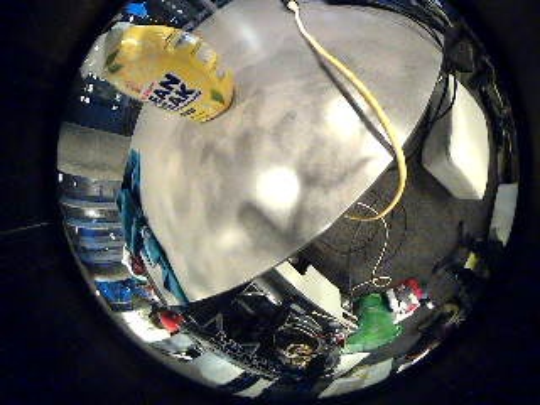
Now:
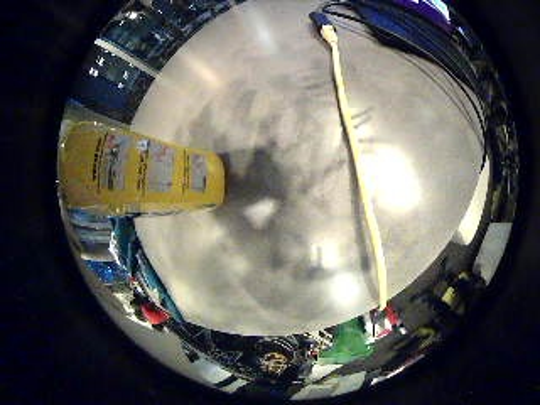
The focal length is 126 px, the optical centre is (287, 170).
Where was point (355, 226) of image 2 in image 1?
[323, 72]
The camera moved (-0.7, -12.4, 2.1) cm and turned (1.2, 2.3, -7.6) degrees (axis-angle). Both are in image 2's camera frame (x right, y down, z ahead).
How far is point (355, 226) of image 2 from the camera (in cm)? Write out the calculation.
In image 1: (323, 72)
Lens distortion: too large to triangulate
Depth: about 7.9 cm
